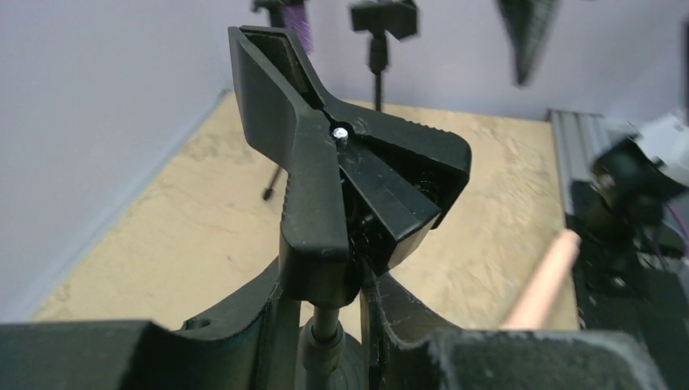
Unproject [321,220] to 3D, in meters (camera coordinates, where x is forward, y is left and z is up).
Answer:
(0.067, 0.005, -0.004)

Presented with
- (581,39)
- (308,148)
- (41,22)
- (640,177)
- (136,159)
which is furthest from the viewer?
(136,159)

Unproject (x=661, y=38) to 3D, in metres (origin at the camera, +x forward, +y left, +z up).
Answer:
(0.553, -0.499, 0.255)

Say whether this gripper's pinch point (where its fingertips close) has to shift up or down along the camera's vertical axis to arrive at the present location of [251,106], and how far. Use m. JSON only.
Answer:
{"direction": "up", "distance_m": 0.051}

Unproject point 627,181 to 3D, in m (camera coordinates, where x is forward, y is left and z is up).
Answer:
(0.389, -0.313, 0.019)

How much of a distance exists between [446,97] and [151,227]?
0.61 m

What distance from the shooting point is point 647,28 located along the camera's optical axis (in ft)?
1.80

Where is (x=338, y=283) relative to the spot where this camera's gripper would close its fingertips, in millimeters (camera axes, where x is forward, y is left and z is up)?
(-75, -6, 6)

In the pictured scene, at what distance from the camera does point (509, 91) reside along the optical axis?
27.08 inches

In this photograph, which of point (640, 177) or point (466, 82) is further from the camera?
point (466, 82)

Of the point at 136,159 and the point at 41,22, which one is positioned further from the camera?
the point at 136,159

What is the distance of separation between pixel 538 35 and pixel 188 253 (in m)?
0.52

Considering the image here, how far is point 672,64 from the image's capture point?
1.886 feet

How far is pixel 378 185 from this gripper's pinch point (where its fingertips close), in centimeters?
7.9

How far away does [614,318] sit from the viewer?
1.375 feet

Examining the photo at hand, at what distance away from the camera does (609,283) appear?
441mm

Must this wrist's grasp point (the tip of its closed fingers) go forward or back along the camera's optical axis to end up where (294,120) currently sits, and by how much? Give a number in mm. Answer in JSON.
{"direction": "back", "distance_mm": 63}

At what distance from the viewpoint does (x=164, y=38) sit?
2.172ft

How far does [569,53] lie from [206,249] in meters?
0.70

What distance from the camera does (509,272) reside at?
47.5 centimetres

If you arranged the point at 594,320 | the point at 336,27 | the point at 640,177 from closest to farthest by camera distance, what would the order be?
1. the point at 640,177
2. the point at 594,320
3. the point at 336,27

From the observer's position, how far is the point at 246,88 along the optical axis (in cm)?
10.2

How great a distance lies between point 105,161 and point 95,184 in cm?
4.2

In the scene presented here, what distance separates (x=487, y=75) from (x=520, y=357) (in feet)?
2.42

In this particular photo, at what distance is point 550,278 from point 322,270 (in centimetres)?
45.7

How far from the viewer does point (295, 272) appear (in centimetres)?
6.9
